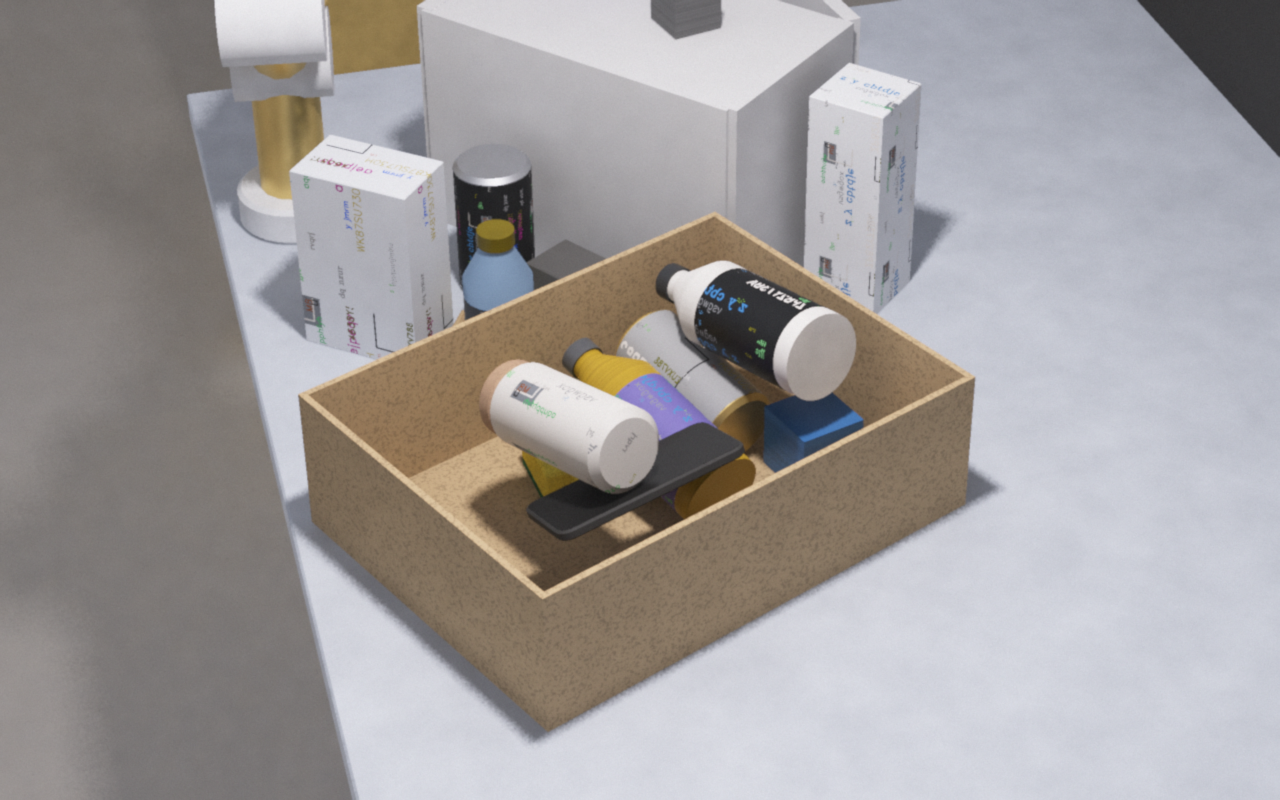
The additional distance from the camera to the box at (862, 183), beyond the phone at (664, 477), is 28 centimetres.
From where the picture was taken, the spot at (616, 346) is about 209 centimetres away.
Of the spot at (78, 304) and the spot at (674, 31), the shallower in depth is the spot at (674, 31).
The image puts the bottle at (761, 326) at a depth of 193 centimetres.
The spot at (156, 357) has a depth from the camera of 380 centimetres.
